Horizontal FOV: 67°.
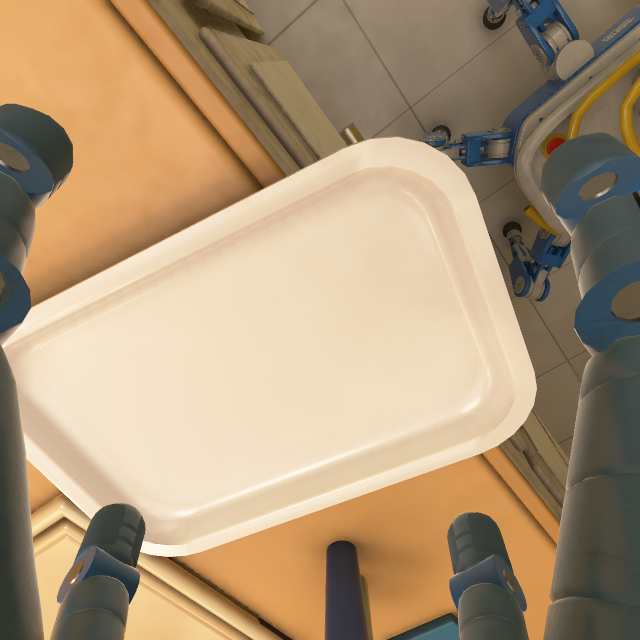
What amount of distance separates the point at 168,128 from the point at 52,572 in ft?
1.405

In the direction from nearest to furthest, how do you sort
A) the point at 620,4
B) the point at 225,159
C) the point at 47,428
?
the point at 225,159
the point at 47,428
the point at 620,4

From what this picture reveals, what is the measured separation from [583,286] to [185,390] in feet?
1.105

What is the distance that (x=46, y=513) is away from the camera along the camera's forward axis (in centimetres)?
42.3

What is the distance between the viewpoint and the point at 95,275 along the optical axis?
0.301 m

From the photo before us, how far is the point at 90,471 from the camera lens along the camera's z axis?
0.400 m

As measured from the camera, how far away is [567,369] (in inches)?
58.64

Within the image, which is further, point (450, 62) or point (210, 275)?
point (450, 62)

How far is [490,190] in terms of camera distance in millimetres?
1220

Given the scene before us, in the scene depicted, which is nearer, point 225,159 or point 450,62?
point 225,159

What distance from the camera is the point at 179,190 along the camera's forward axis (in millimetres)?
306

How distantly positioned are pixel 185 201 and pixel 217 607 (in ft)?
1.362

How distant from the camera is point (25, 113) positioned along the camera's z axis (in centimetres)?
9.7

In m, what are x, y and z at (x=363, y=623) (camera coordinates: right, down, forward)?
(0.036, 0.255, 0.403)

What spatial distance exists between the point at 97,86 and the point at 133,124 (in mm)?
27

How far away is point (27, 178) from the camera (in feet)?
0.277

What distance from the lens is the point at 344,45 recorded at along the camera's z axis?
3.483 feet

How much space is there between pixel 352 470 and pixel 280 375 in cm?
10.5

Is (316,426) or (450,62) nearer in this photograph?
(316,426)

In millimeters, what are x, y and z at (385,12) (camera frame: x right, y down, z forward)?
(141, -662, 1033)

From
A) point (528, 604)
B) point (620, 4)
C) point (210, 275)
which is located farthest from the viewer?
point (620, 4)

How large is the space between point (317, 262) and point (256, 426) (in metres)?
0.152

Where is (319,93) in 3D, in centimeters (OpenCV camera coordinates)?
(-0.1, -52.2, 110.7)
